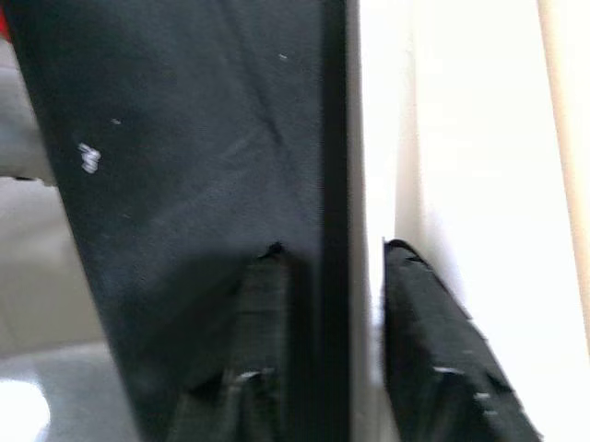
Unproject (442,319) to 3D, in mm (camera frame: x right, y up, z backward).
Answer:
(27, -18, -66)

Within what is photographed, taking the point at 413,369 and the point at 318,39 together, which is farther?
the point at 318,39

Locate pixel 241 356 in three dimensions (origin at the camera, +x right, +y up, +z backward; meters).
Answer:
(-0.008, -0.023, -0.061)

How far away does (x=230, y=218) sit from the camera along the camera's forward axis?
0.106 meters

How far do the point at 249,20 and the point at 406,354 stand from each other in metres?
0.109

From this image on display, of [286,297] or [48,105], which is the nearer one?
[286,297]

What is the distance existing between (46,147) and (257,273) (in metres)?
0.077

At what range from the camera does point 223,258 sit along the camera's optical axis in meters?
0.104

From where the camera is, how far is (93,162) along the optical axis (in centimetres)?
10.7

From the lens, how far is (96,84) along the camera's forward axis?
0.113 m

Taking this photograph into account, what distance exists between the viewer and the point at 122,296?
0.100 metres

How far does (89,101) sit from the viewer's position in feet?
0.365

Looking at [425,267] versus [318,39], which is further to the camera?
[318,39]

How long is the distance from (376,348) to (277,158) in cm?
6.0

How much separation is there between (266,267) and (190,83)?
0.068 metres

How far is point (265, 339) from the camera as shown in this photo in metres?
0.063

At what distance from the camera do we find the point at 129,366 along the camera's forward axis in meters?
0.097

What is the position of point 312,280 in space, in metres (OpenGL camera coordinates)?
(0.006, -0.017, -0.100)

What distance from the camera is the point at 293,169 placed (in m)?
0.109

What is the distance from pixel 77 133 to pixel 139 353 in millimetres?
66

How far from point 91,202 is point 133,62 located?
0.151 feet
